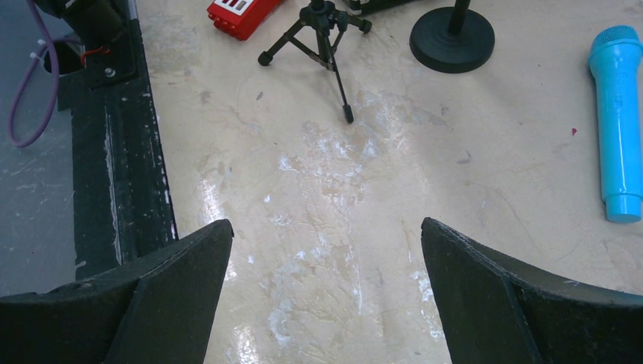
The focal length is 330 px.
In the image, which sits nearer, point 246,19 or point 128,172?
point 128,172

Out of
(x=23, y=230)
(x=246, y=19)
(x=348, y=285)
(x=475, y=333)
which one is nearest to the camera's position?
(x=475, y=333)

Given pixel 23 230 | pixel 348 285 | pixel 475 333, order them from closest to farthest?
pixel 475 333
pixel 348 285
pixel 23 230

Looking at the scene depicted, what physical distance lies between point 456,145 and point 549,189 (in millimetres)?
107

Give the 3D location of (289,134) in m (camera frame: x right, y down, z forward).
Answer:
(-0.048, -0.065, 0.411)

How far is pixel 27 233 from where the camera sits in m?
0.379

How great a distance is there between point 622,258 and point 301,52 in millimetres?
441

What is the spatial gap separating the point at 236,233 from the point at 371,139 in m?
0.191

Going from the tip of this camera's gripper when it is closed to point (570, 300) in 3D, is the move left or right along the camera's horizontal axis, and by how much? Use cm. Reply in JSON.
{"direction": "right", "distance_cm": 4.9}

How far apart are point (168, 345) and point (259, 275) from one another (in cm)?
26.3

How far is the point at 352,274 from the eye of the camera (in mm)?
334

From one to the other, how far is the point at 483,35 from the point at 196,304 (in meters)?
0.470

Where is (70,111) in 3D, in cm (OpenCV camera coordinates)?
(-35.6, -10.5, 45.1)

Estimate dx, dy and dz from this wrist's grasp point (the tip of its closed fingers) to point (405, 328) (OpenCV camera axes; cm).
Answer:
(7.5, 10.8, 16.1)

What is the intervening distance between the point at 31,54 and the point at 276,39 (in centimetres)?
37.2

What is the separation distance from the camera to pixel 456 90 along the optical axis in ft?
1.360

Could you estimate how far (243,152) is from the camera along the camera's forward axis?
0.406 metres

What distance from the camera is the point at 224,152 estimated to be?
16.13 inches

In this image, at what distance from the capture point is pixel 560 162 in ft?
1.188

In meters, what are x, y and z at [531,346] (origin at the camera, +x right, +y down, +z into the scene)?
(0.046, 0.036, 0.074)

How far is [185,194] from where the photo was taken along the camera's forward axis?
390 millimetres

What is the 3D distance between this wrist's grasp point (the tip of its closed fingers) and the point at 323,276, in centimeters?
19.9

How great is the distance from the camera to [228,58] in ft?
1.561

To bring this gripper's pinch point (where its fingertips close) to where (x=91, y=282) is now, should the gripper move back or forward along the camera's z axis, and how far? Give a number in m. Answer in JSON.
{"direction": "back", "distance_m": 0.072}

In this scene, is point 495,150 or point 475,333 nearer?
point 475,333

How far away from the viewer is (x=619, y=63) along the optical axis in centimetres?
36.4

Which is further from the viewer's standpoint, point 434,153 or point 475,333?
point 434,153
